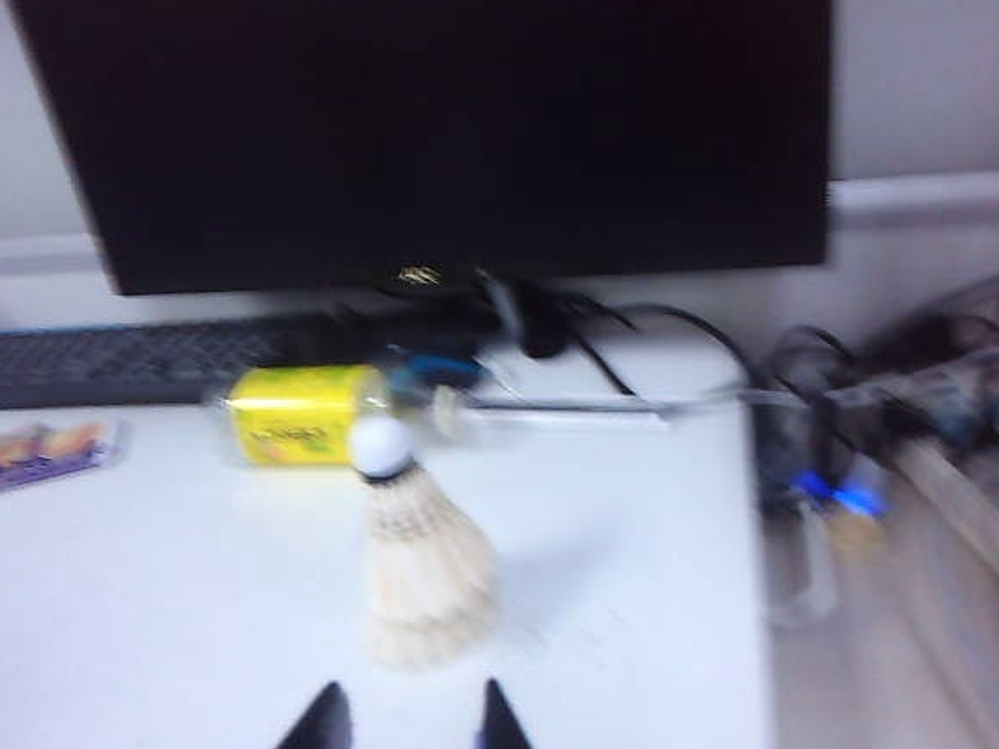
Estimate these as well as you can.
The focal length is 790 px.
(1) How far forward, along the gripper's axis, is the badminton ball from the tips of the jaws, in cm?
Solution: Approximately 18.9 cm
